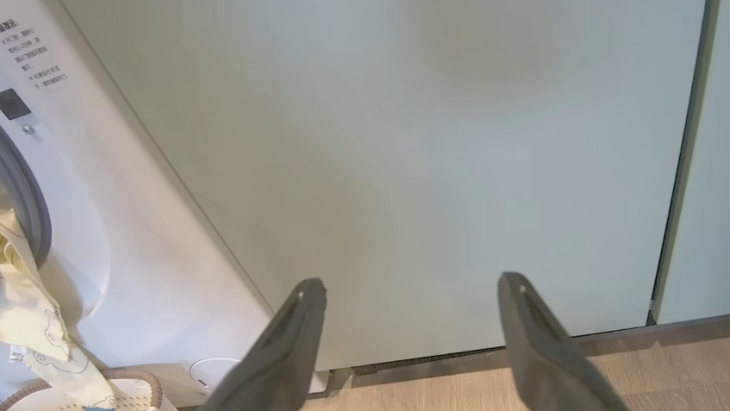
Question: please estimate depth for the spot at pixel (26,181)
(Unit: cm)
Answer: Depth: 41.3 cm.

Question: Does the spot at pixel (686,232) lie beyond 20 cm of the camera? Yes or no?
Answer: Yes.

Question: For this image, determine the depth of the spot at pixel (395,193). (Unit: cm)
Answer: 36.3 cm, roughly.

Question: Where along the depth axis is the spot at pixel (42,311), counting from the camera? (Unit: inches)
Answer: Somewhere near 19.1 in.

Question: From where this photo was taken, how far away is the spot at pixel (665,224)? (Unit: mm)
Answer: 362 mm, roughly.

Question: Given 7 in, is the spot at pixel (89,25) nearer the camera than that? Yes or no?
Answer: No.

